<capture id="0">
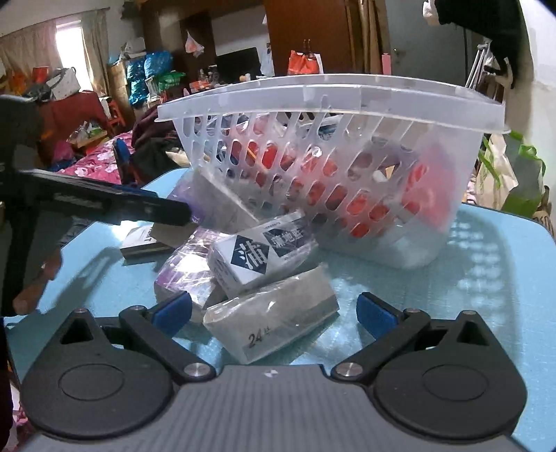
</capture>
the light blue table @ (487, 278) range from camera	152 millimetres.
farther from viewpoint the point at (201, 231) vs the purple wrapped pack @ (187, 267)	The point at (201, 231).
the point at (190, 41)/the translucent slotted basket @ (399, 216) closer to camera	The translucent slotted basket @ (399, 216).
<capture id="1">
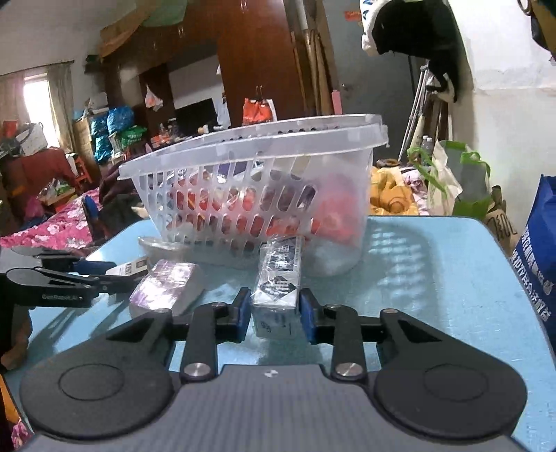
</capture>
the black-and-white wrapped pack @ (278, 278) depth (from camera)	136 millimetres.
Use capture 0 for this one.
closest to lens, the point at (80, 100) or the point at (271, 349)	The point at (271, 349).
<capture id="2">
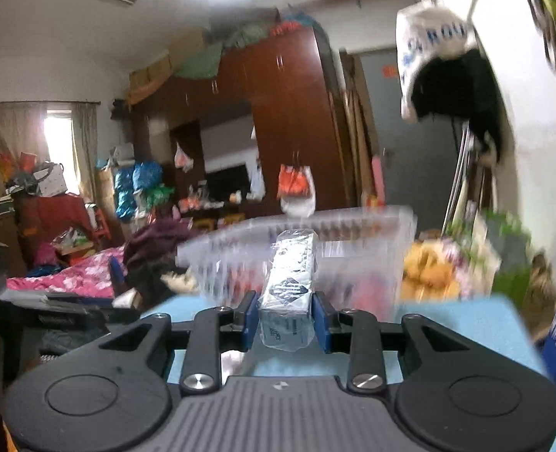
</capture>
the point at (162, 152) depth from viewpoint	3328 millimetres.
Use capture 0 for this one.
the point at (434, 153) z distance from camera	116 millimetres.
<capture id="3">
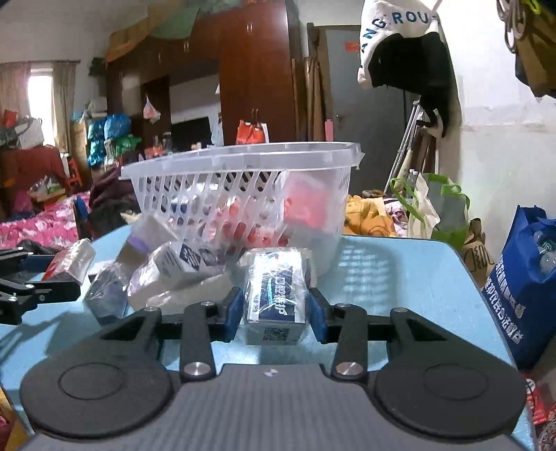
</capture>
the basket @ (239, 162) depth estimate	208 millimetres.
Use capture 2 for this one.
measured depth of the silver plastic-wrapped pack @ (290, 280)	138 millimetres.
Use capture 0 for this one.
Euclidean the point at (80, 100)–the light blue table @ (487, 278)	3473 millimetres.
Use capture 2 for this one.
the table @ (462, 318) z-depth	288 millimetres.
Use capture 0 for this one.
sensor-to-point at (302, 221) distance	183 millimetres.
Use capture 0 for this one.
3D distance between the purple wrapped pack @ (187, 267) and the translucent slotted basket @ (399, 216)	136 millimetres.
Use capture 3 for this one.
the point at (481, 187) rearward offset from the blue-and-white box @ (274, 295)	633 millimetres.
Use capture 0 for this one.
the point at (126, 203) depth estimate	155 millimetres.
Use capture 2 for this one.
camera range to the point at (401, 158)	2477 millimetres.
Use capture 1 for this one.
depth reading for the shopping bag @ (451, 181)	564 millimetres.
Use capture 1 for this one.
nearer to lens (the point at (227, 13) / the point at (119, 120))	The point at (227, 13).
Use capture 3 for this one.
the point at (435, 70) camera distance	886 millimetres.
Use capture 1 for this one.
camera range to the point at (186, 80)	2799 millimetres.
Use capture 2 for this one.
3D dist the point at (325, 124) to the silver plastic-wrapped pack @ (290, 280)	2477 millimetres.
